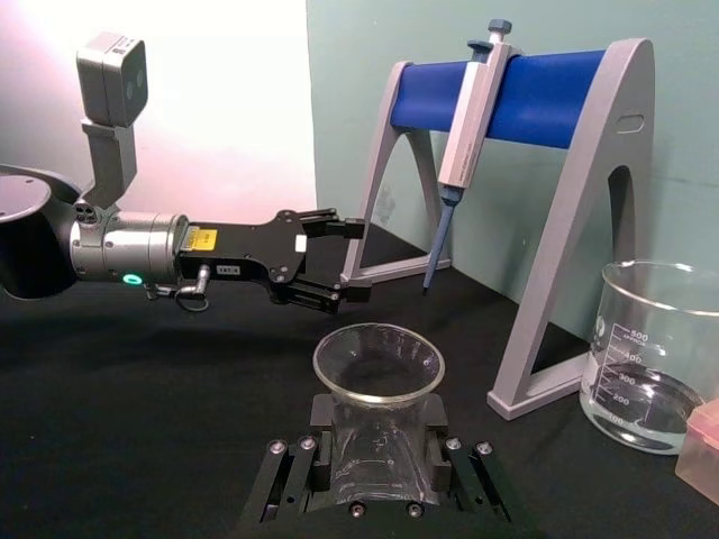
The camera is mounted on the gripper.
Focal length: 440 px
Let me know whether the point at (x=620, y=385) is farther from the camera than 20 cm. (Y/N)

Y

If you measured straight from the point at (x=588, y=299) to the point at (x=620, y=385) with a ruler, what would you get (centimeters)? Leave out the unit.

15.3

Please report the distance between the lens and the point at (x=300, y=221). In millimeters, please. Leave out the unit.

372

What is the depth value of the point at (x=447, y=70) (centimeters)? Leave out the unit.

43.6

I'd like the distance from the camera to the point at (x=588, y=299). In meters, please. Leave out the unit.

0.446

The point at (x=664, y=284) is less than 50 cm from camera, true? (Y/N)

Y

